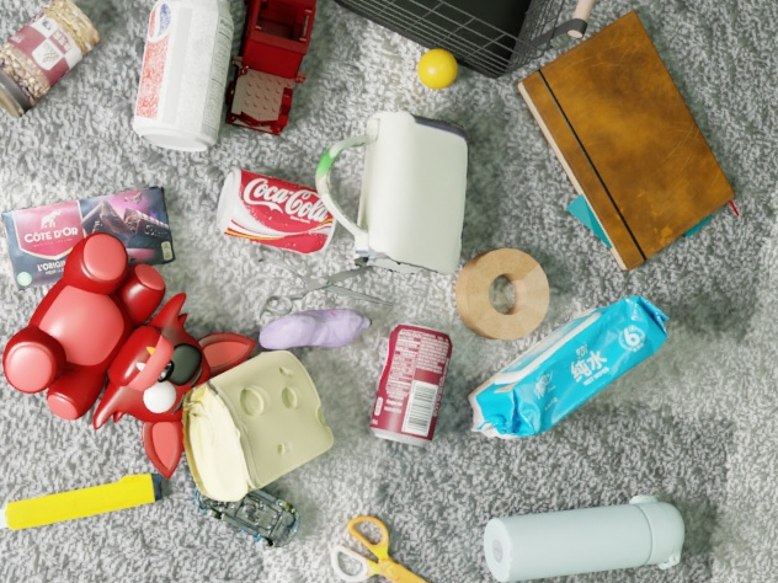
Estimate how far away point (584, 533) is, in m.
1.13
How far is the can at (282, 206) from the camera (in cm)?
107.7
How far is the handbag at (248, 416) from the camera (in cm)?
103.6
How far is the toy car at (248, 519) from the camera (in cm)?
108.2
